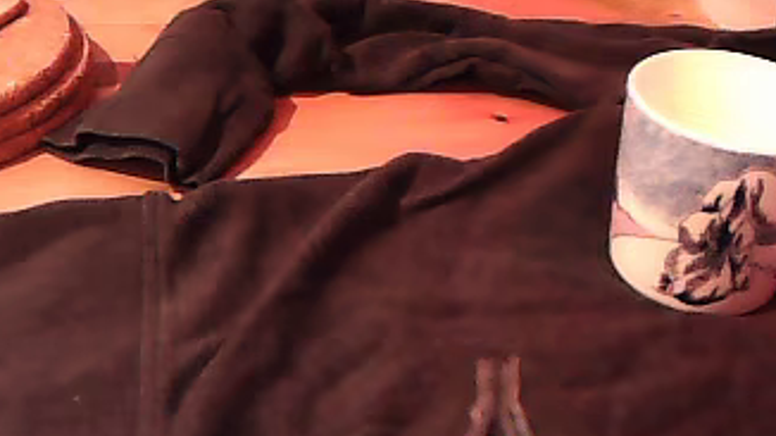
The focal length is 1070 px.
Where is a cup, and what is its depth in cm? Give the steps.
Location: (674, 232)
Opposite edges: (710, 311), (743, 56)
Apparent span = √((743 - 710)² + (311 - 56)²) = 257 px
Real span ≈ 9.6 cm
Distance = focal length × real span / apparent span = 1070 × 9.6 / 257 = 40.0 cm
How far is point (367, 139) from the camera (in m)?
0.49
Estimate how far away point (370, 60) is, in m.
0.54
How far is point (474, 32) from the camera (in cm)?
56.3
